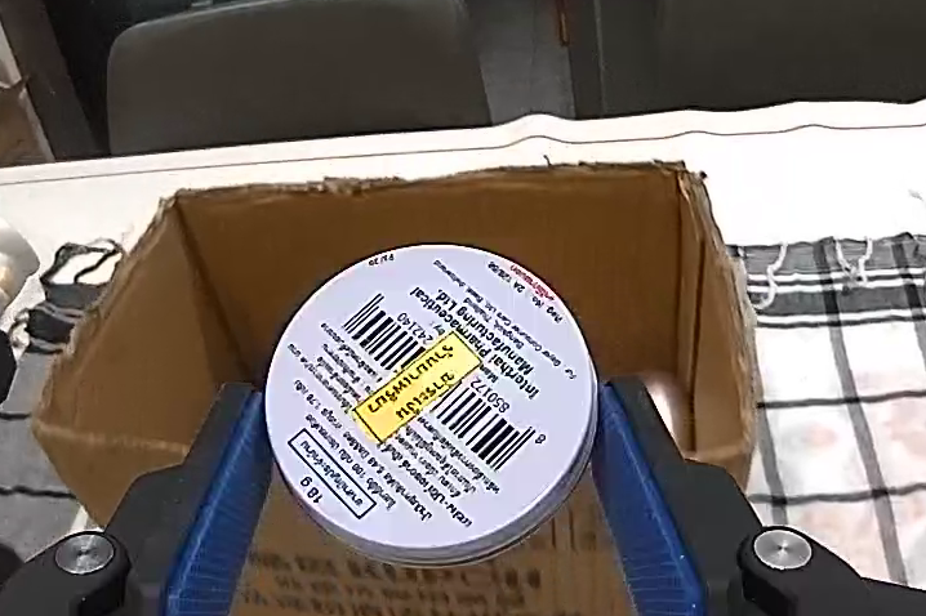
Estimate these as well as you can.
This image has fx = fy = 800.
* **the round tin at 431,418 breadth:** 4.7 centimeters
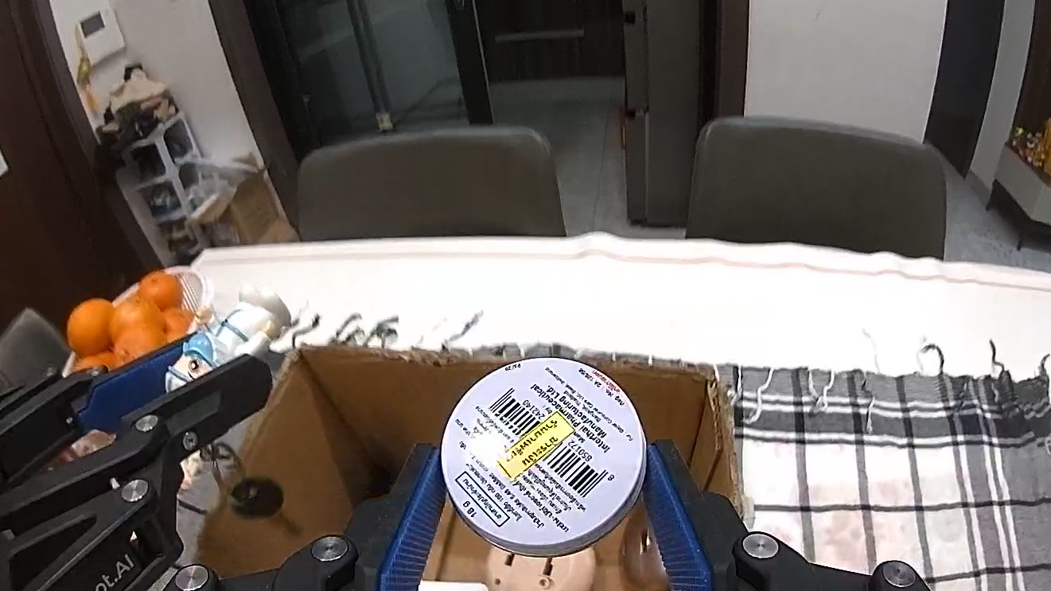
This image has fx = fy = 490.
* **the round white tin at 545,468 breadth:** 4.8 centimeters
